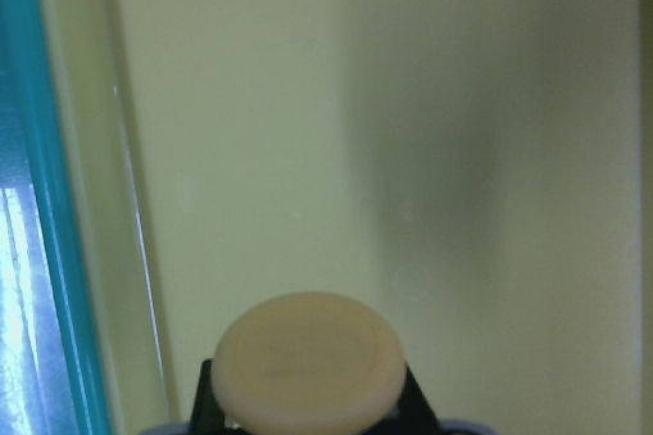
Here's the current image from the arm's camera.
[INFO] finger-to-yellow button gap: 4.4 cm
